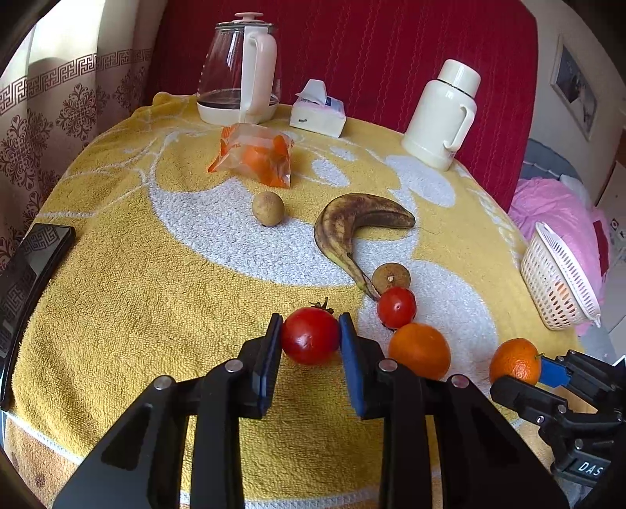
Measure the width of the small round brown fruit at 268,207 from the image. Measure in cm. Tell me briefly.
I'd estimate 2.6 cm.
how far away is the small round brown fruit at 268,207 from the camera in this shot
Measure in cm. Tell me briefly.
It's roughly 18.3 cm from the lens.
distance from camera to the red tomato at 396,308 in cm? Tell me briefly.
Roughly 14.1 cm from the viewpoint.
